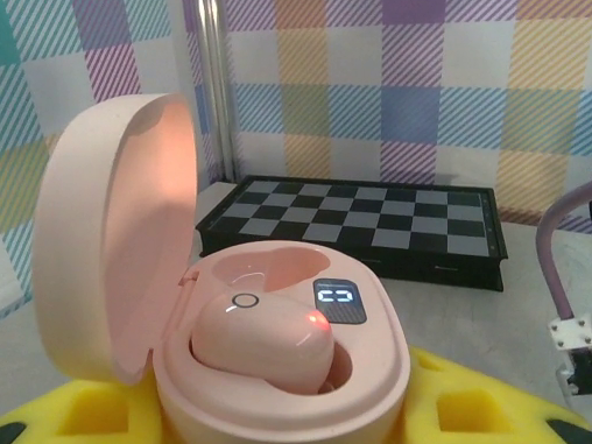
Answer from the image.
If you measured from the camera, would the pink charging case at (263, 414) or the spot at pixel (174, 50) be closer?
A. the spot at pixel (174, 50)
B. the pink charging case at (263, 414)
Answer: B
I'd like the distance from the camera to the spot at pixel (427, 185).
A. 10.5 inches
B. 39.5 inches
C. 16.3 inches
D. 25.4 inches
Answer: D
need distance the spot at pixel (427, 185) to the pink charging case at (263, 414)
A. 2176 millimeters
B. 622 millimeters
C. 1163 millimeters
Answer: B
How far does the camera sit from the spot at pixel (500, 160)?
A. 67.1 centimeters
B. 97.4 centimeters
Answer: A
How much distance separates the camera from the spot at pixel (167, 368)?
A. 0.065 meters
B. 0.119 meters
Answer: A
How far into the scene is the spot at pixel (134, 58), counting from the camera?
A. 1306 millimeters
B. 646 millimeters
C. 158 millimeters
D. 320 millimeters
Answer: B
